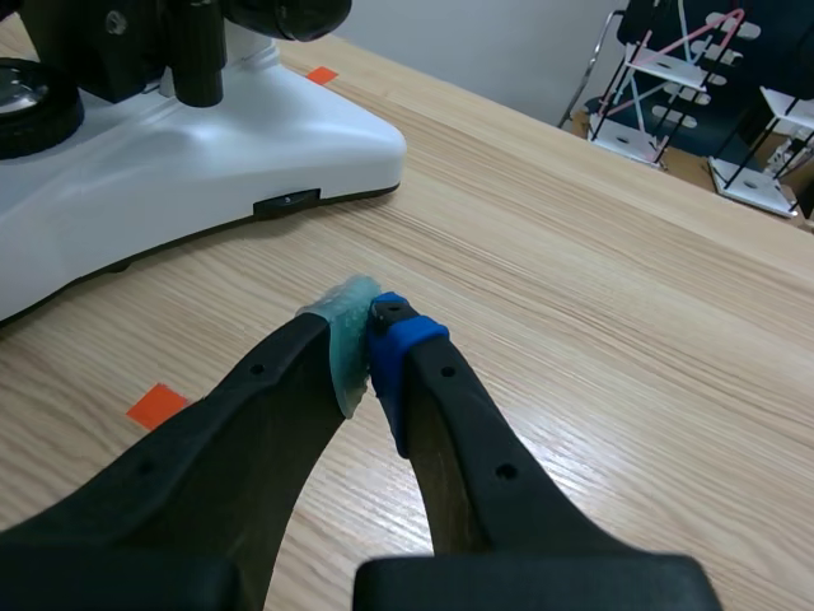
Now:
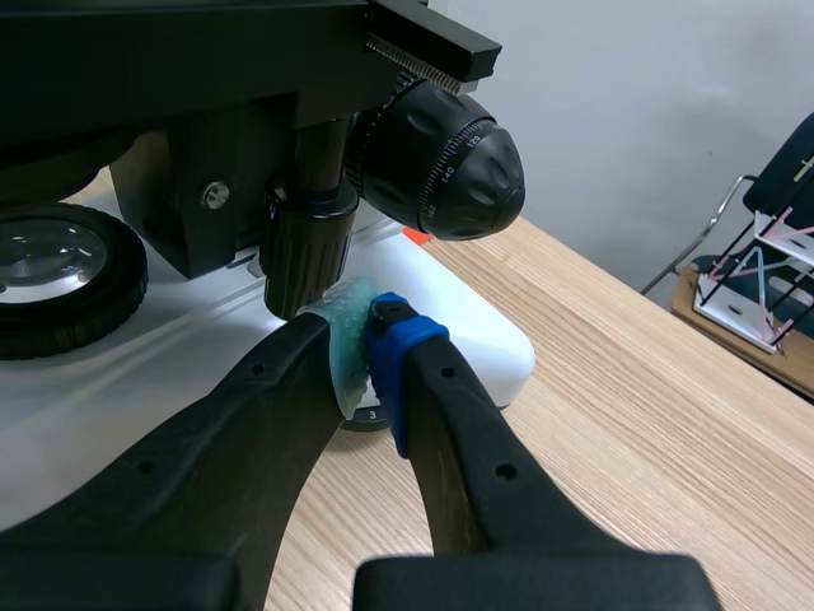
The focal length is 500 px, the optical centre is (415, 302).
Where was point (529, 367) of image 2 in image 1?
[400, 149]
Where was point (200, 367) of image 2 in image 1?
[142, 160]
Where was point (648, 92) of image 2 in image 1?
out of view
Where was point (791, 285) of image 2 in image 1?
[666, 109]
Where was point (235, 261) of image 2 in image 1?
[148, 89]
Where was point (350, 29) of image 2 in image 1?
out of view
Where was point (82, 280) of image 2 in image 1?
[33, 100]
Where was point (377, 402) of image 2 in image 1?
[288, 190]
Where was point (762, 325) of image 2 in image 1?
[646, 148]
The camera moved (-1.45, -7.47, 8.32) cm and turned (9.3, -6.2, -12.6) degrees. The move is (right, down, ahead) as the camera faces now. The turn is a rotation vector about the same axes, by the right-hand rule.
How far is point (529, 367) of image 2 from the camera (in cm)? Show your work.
Match in image 1: (400, 149)
Lens distortion: small
Without the rotation = (400, 149) rotated by (-9.3, 6.2, 12.6) degrees = (478, 239)
Shift in y = 239 - 367 = -128 px
Pixels from centre = 239 - 302 = -63 px
Depth = (focal length * move down - pixels from centre * move ahead) / shift = (500 * (-7.47) - (-63) * 8.32) / (-128) = (-3735 - (-524.16)) / (-128) = -3210.84 / (-128) = 25.1 cm
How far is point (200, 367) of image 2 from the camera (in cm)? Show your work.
Match in image 1: (142, 160)
Lens distortion: small
Without the rotation = (142, 160) rotated by (-9.3, 6.2, 12.6) degrees = (242, 203)
Shift in y = 203 - 367 = -164 px
Pixels from centre = 203 - 302 = -99 px
Depth = (focal length * move down - pixels from centre * move ahead) / shift = (500 * (-7.47) - (-99) * 8.32) / (-164) = (-3735 - (-823.68)) / (-164) = -2911.32 / (-164) = 17.8 cm
